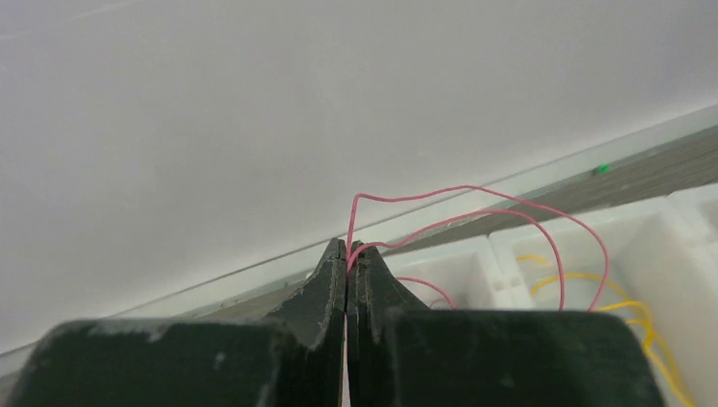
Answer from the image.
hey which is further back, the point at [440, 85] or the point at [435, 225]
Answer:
point at [435, 225]
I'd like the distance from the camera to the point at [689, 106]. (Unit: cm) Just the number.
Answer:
39.5
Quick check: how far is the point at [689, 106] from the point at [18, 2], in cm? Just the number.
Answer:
51.1
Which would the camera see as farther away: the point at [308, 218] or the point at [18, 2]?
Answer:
point at [308, 218]
